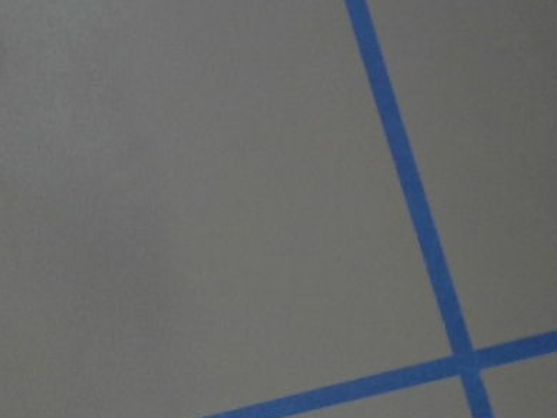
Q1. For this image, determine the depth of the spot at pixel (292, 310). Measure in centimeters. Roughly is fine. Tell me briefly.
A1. Along the camera's viewing axis, the spot at pixel (292, 310) is 35 cm out.

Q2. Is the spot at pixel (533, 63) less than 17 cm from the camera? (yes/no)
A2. No.

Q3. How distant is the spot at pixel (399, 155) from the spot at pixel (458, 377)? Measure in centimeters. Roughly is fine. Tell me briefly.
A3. The distance from the spot at pixel (458, 377) to the spot at pixel (399, 155) is 11 cm.

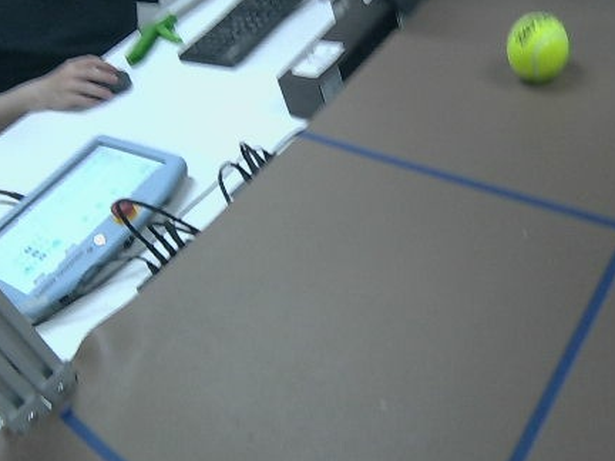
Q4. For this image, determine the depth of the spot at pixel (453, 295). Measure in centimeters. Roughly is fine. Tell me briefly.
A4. Along the camera's viewing axis, the spot at pixel (453, 295) is 55 cm out.

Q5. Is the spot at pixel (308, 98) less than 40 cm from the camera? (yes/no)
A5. No.

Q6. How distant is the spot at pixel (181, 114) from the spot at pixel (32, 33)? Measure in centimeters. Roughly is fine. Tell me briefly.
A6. The distance from the spot at pixel (32, 33) to the spot at pixel (181, 114) is 40 cm.

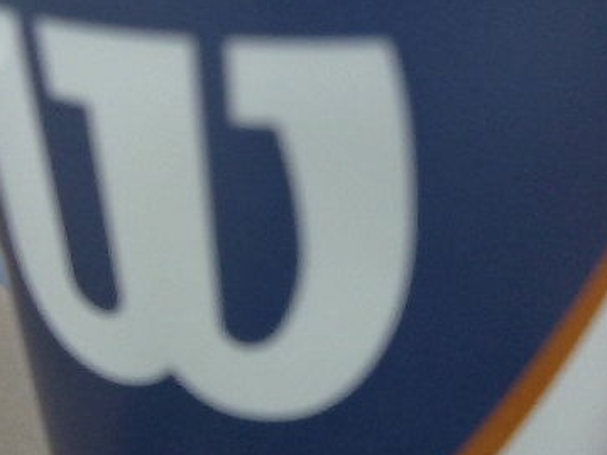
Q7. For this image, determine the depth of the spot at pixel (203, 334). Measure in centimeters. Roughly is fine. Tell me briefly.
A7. Along the camera's viewing axis, the spot at pixel (203, 334) is 14 cm out.

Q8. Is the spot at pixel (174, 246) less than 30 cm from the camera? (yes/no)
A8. Yes.

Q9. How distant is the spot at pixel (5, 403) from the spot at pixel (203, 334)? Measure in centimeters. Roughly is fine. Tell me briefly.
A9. The distance from the spot at pixel (203, 334) to the spot at pixel (5, 403) is 18 cm.

